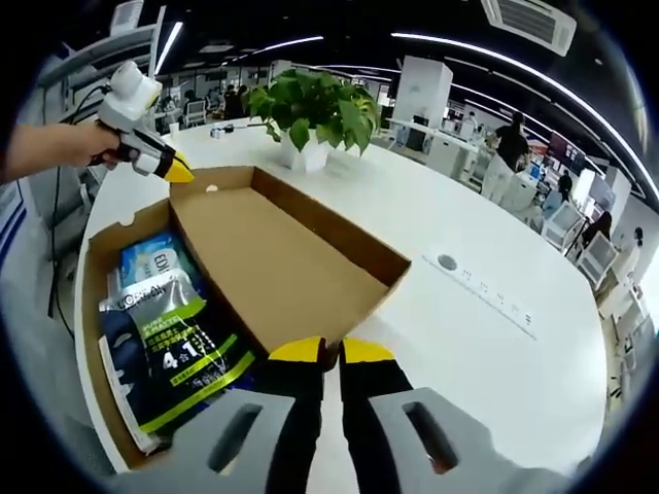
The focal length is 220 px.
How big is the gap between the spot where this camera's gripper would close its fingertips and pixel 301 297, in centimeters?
6.8

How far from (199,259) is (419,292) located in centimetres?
28.8

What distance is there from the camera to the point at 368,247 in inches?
9.16

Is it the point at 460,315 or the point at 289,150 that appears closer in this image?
the point at 460,315

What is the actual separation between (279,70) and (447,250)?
7157mm

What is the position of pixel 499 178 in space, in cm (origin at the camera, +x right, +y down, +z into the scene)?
(189.1, -72.9, 180.3)

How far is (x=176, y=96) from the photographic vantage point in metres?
3.632

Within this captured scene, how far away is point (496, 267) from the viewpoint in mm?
368

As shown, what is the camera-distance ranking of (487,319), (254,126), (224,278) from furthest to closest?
1. (254,126)
2. (487,319)
3. (224,278)

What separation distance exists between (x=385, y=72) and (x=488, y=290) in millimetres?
6593

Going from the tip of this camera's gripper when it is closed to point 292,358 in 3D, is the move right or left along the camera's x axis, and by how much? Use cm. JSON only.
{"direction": "left", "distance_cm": 2.8}

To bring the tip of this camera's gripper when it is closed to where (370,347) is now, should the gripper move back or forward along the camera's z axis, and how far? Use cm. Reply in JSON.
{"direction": "back", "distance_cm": 3.4}

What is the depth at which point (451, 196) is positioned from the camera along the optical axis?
2.049ft

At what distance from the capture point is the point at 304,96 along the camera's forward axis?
1.298ft

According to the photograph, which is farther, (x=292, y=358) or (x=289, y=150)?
(x=289, y=150)

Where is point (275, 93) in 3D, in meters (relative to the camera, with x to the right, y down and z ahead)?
(-0.129, -0.352, 0.406)

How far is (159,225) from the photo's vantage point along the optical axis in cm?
24.8

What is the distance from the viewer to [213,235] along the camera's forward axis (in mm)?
221

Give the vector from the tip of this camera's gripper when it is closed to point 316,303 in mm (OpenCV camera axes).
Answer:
(-24, -3, 57)

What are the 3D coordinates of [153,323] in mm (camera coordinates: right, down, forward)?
(-161, 73, 139)

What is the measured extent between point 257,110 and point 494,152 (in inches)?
101.13

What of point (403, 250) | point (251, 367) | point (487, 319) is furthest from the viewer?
point (403, 250)

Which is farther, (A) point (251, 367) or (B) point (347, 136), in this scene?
(B) point (347, 136)

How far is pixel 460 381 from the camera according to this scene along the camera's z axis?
0.189 m

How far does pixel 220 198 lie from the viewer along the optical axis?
0.297 meters

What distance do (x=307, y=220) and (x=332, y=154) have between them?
21.69 inches

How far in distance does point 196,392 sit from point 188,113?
5.228 meters
